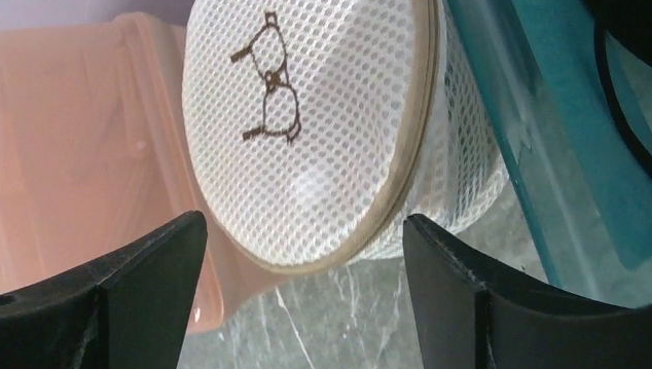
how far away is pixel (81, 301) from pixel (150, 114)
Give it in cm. 21.6 cm
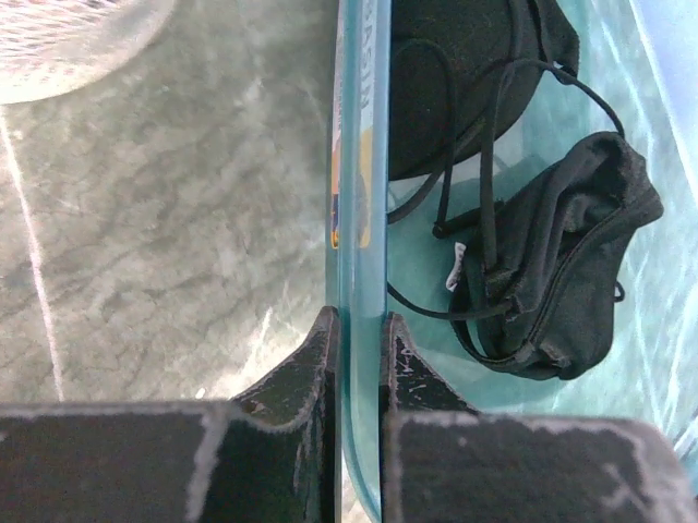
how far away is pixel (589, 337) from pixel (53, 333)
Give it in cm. 23.7 cm
